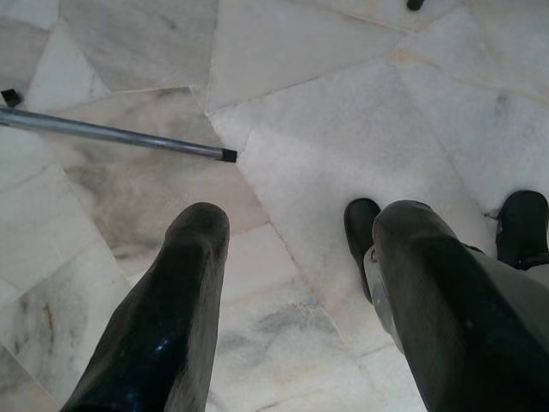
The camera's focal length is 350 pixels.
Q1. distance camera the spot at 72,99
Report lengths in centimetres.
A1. 63.0 centimetres

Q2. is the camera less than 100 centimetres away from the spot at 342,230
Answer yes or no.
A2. Yes

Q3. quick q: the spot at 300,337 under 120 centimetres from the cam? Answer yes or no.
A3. Yes

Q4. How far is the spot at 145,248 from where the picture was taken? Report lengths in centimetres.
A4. 63.7 centimetres

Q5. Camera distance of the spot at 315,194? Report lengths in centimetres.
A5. 60.0 centimetres

